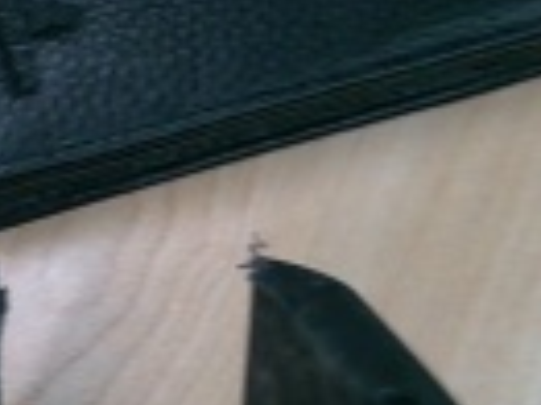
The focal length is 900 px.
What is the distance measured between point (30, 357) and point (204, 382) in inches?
1.08

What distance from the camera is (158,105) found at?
0.14 meters

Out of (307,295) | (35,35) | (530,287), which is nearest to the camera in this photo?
(307,295)

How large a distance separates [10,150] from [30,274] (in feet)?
0.07

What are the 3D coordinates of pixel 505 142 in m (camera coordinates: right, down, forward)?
(0.039, -0.010, 0.173)

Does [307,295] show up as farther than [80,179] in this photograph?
No

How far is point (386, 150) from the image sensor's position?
6.53 inches

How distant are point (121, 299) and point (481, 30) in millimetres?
74

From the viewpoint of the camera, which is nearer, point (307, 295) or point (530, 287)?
point (307, 295)

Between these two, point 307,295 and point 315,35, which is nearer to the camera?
point 307,295

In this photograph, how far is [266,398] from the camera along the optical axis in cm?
9.8

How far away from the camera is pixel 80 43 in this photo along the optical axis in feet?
0.46

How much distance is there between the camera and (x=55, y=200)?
0.464 ft

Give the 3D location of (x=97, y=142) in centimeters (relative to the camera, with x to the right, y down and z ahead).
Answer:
(-2.6, -0.9, 13.5)

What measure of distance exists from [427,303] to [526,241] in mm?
22

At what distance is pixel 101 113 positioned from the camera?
0.451 feet

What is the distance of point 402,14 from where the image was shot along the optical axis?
0.525ft

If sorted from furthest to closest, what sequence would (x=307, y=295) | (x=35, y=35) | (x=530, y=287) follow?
1. (x=530, y=287)
2. (x=35, y=35)
3. (x=307, y=295)

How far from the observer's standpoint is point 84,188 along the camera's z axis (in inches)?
5.59

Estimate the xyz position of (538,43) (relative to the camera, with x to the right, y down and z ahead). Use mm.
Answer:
(43, -26, 171)

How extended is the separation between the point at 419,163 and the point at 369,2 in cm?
2.9

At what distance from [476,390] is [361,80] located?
0.05 m

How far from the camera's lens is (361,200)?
0.16 metres
